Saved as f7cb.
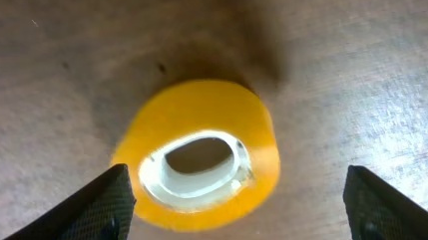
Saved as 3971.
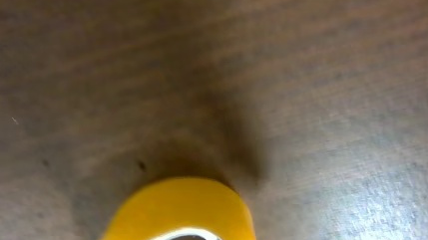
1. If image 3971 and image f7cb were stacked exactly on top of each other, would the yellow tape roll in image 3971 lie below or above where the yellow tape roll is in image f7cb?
Below
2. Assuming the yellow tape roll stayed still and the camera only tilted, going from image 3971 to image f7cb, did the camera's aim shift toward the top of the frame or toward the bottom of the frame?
Toward the bottom of the frame
